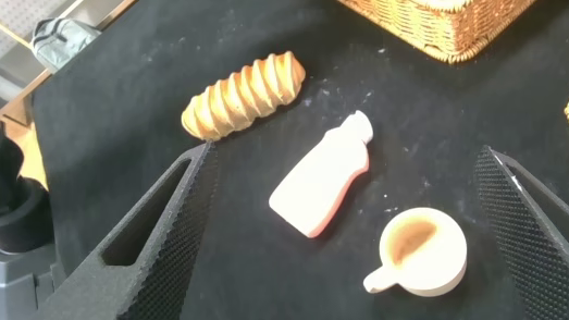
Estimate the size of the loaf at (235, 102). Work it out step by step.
Actual size ≈ 14.6 cm
Edges: (185, 129), (302, 66)
Apparent size = √((302 - 185)² + (129 - 66)²) = 133 px
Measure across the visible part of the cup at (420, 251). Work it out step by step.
Actual size ≈ 5.7 cm
Edges: (379, 249), (467, 254)
Apparent size = √((467 - 379)² + (254 - 249)²) = 88 px
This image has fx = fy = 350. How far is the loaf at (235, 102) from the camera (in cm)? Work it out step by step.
Distance = focal length × actual size / apparent size = 350 × 14.6 / 133 = 38.4 cm
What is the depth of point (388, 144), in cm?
32.0
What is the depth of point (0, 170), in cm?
40.6
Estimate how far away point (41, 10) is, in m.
2.156
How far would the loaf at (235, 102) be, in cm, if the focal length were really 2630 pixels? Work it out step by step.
Distance = focal length × actual size / apparent size = 2630 × 14.6 / 133 = 288.7 cm
